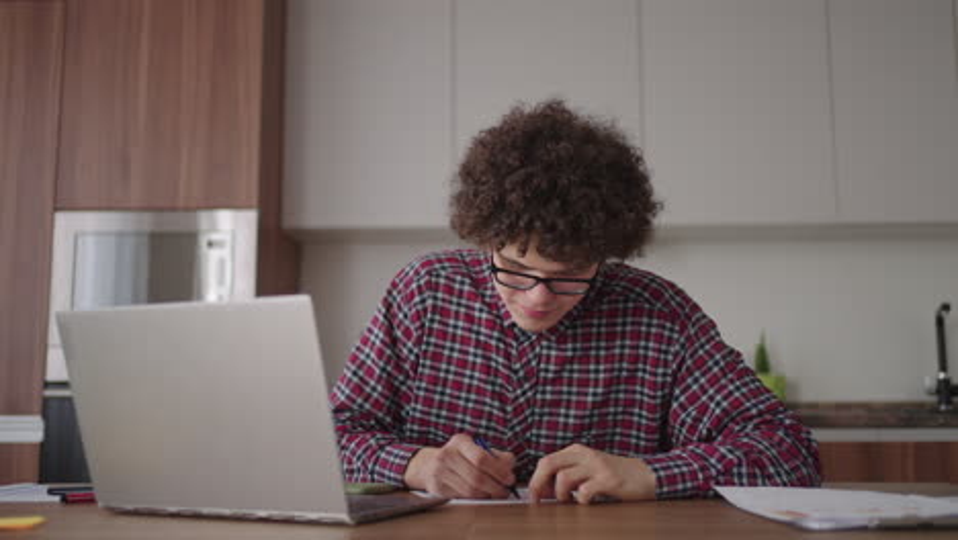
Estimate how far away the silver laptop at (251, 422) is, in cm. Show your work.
Edges: (58, 314), (442, 502)
Actual size ≈ 43.7 cm
Size in pixels = √((442 − 58)² + (502 − 314)²) = 428 px
Focal length ≈ 910 px
Distance from the camera = focal length × actual size / size in pixels = 910 × 43.7 / 428 = 92.9 cm
